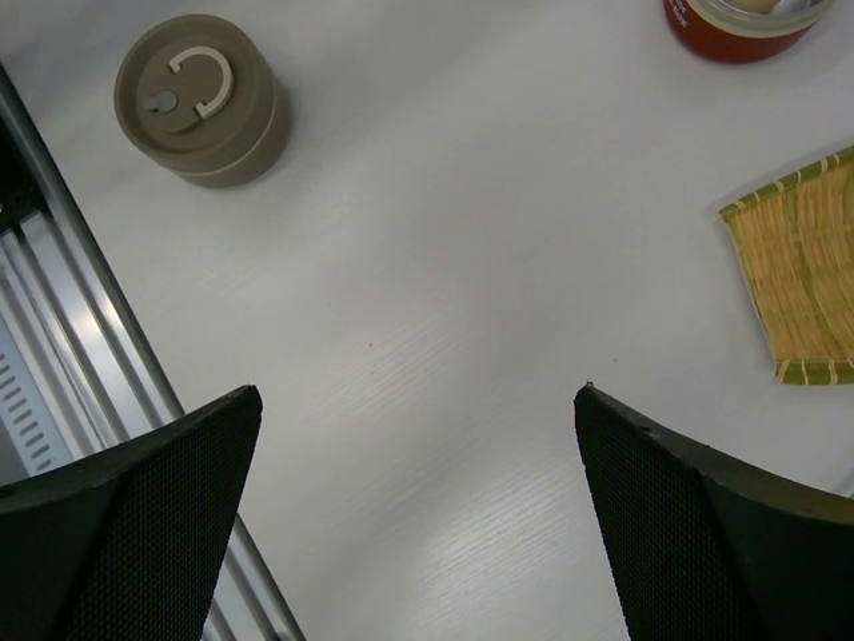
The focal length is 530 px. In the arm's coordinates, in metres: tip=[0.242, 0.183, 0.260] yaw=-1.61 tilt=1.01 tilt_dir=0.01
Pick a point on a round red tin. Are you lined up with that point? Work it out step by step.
Round red tin: at (741, 30)
Spot straight below the gripper: (446, 396)
Gap right in the image: about 0.206 m
Gap up in the image: about 0.250 m
Image right, in the arm's axes = (cos(yaw), sin(yaw)) = (cos(-1.61), sin(-1.61)) = (-0.039, -0.999)
Image up, in the arm's axes = (-sin(yaw), cos(yaw)) = (0.999, -0.039)
Move = gap right * image right + gap up * image up = 0.206 * (-0.039, -0.999) + 0.250 * (0.999, -0.039) = (0.242, -0.216) m
Goal = tip + move = (0.242, 0.183) + (0.242, -0.216) = (0.484, -0.033) m
Length of the move = sqrt(0.242^2 + (-0.216)^2) = 0.324 m
Lined up (within 0.02 m)? 0.324 >= 0.02, so no
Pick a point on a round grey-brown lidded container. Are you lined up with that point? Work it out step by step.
Round grey-brown lidded container: at (198, 96)
Spot straight below the gripper: (446, 396)
Gap right in the image: about -0.178 m
Gap up in the image: about 0.214 m
Image right, in the arm's axes = (cos(yaw), sin(yaw)) = (cos(-1.61), sin(-1.61)) = (-0.039, -0.999)
Image up, in the arm's axes = (-sin(yaw), cos(yaw)) = (0.999, -0.039)
Move = gap right * image right + gap up * image up = -0.178 * (-0.039, -0.999) + 0.214 * (0.999, -0.039) = (0.221, 0.169) m
Goal = tip + move = (0.242, 0.183) + (0.221, 0.169) = (0.463, 0.352) m
Length of the move = sqrt(0.221^2 + 0.169^2) = 0.278 m
Lined up (within 0.02 m)? 0.278 >= 0.02, so no
